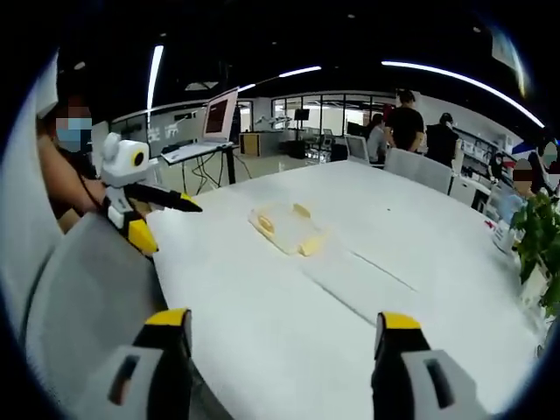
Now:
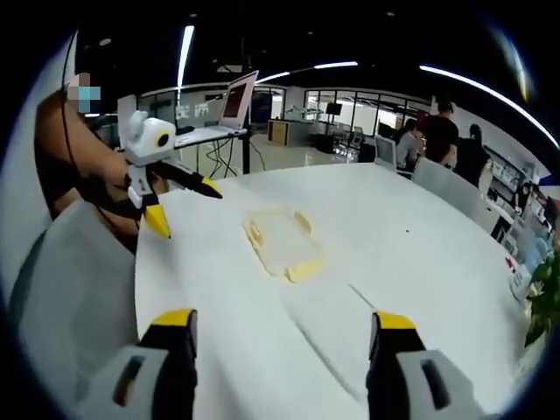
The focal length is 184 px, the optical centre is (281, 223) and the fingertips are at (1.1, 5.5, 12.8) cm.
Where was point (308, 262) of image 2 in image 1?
[315, 239]
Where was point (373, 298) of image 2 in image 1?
[375, 260]
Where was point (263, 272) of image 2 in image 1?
[280, 254]
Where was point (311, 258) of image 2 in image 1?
[317, 236]
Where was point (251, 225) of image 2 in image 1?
[260, 218]
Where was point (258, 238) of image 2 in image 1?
[270, 228]
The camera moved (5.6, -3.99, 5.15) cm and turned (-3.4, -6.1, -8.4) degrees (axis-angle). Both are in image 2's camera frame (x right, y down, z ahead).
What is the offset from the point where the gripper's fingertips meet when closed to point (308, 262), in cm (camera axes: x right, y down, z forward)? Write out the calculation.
Same point in image 1: (315, 239)
Lens distortion: small
Without the rotation = (315, 239) rotated by (3.4, 6.1, 8.4) degrees = (334, 235)
Shift in y = 235 - 262 = -27 px
Pixels from centre = 235 - 223 = 12 px
Depth = (focal length × move down - pixels from centre × move ahead) / shift = (184 × (-3.99) - 12 × 5.15) / (-27) = (-734.16 - 61.8) / (-27) = -795.96 / (-27) = 29.5 cm
Right of the camera ≈ 4.4 cm
Down from the camera ≈ 6.4 cm
Offset = (right, down, depth) - fingertips = (4.4, 6.4, 29.5) - (1.1, 5.5, 12.8) = (3.3, 0.9, 16.7) cm
Would the fingertips close on that exact spot? no
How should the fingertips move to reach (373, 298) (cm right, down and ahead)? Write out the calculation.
Same point in image 1: (375, 260)
Lens distortion: too large to triangulate
Depth by eye ≈ 24.3 cm
Right of the camera ≈ 14.3 cm
Down from the camera ≈ 11.7 cm
Offset = (right, down, depth) - fingertips = (14.3, 11.7, 24.3) - (1.1, 5.5, 12.8) = (13.2, 6.2, 11.5) cm
Would the fingertips close on that exact spot? no
